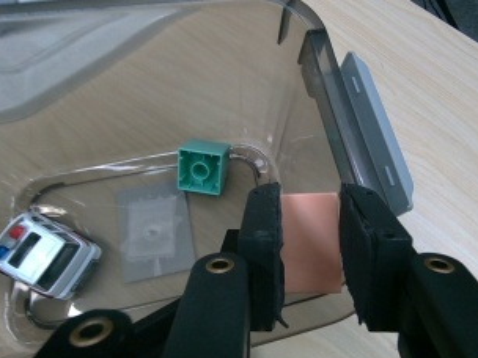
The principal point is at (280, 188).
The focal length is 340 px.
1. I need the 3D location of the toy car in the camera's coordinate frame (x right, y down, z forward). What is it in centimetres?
(-13.8, 4.0, 19.9)
